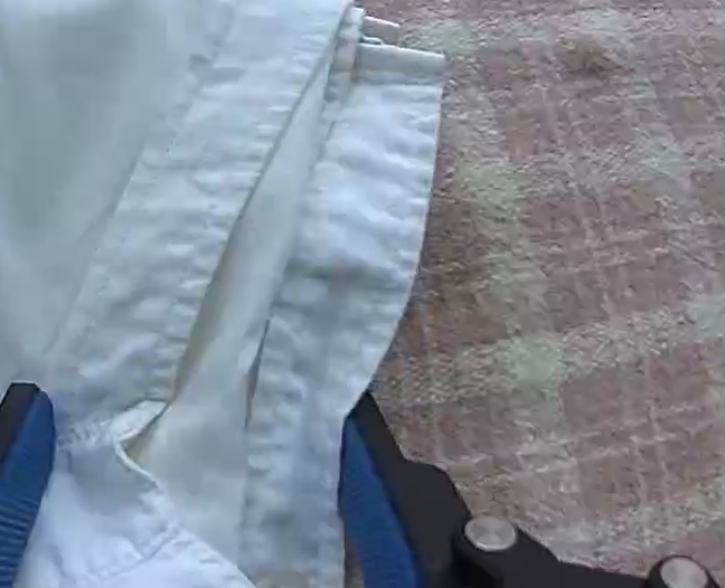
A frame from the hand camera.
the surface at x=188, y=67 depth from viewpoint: 12.9 cm
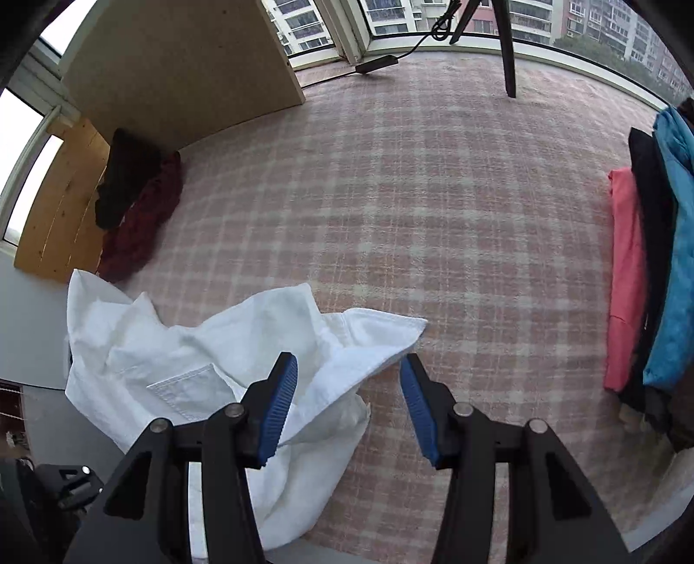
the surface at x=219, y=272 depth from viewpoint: 31.3 cm
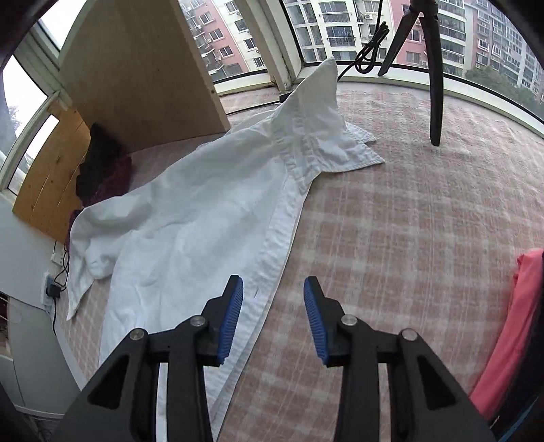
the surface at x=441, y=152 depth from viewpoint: 17.9 cm
